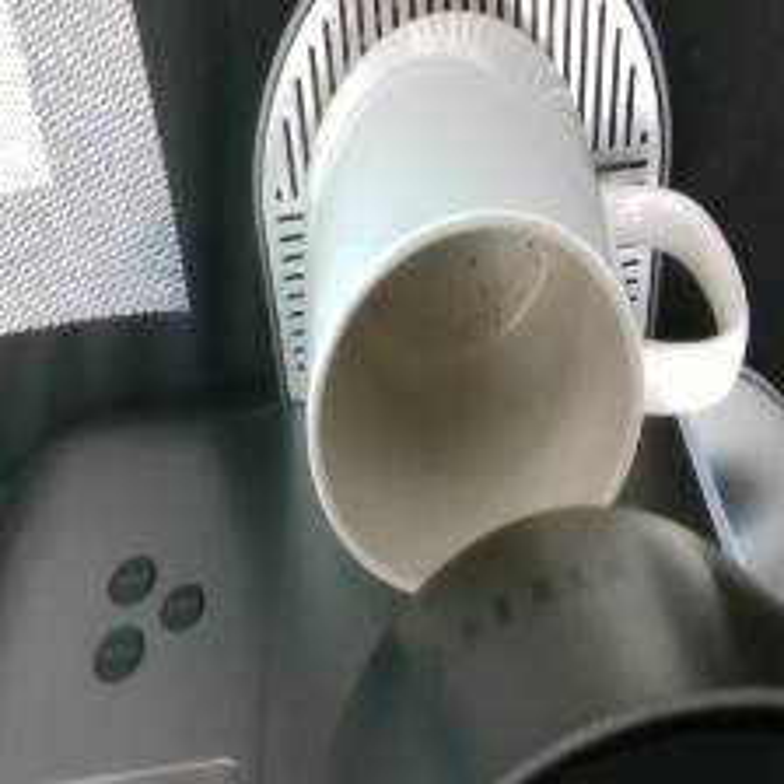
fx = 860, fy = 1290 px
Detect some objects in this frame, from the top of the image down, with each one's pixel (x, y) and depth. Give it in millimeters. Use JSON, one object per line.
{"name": "white woven cloth", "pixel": [89, 229], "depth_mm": 336}
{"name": "white mug", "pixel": [477, 358], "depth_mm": 323}

